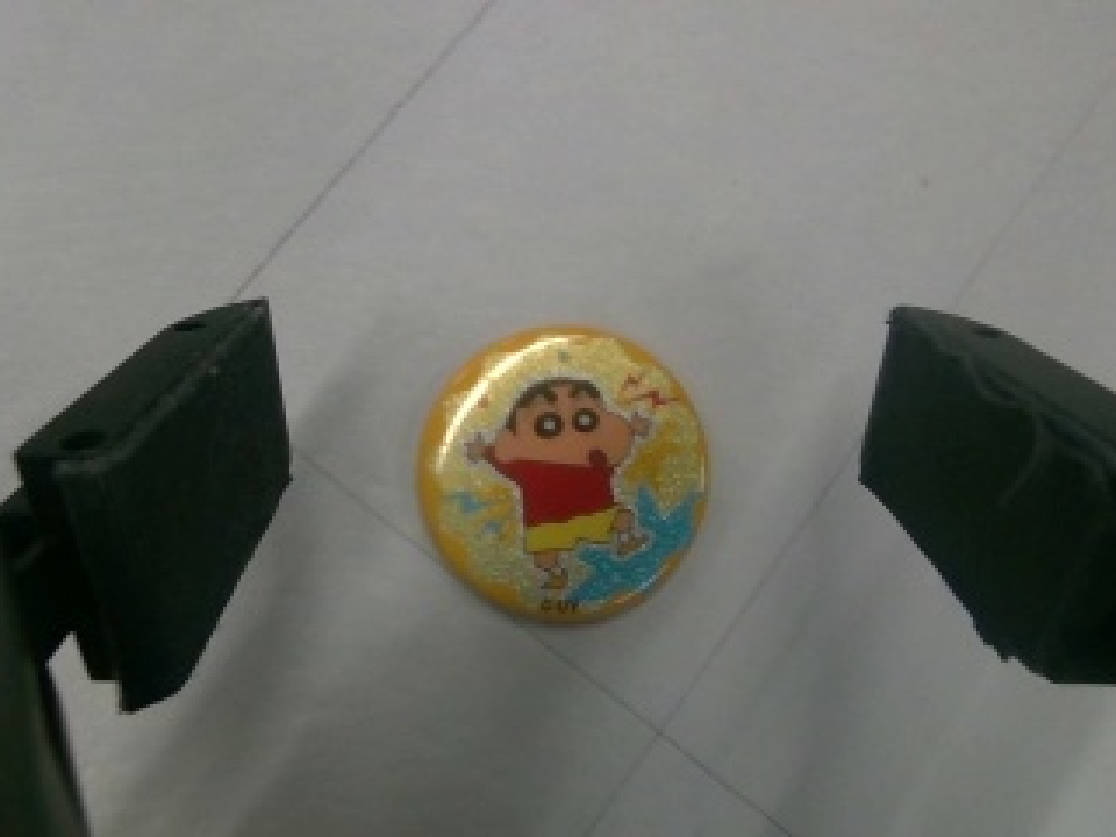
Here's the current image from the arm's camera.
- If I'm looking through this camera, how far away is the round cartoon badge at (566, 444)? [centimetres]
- 11.2 centimetres
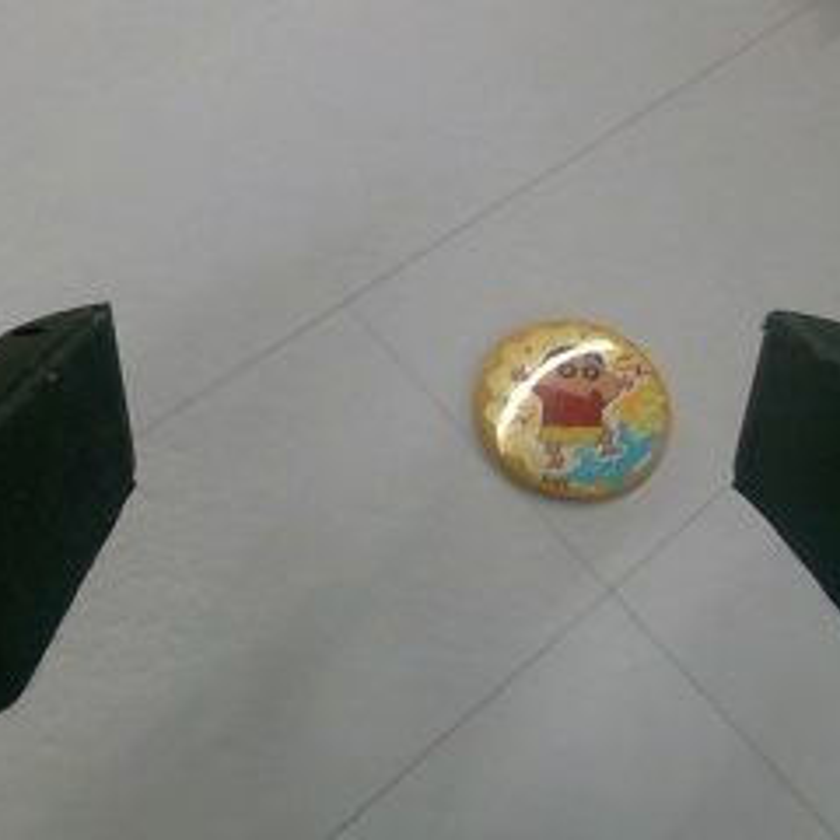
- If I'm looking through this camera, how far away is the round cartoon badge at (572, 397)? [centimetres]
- 17.2 centimetres
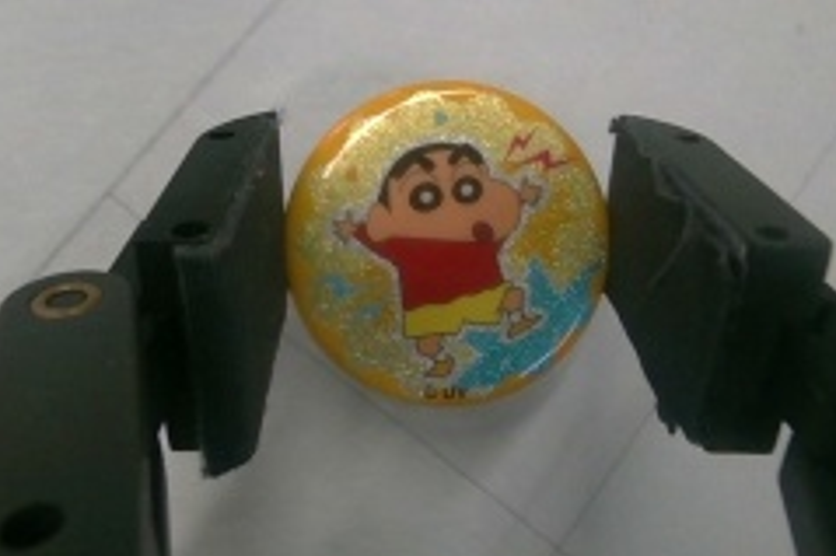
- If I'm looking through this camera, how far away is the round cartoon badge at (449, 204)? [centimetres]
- 9.2 centimetres
